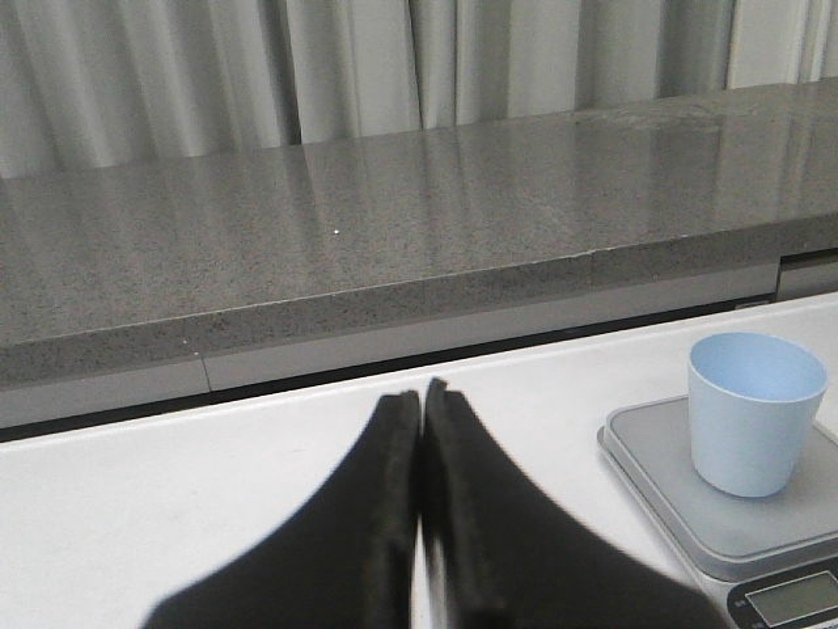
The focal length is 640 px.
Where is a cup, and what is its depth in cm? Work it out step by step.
Location: (757, 385)
Edges: (758, 333), (758, 495)
Size in the image = 495 - 333 = 162 px
Real size ~ 10.1 cm
Distance = focal length * real size / size in the image = 640 * 10.1 / 162 = 39.9 cm
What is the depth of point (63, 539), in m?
0.47
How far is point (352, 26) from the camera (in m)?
1.08
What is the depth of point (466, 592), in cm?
6.2
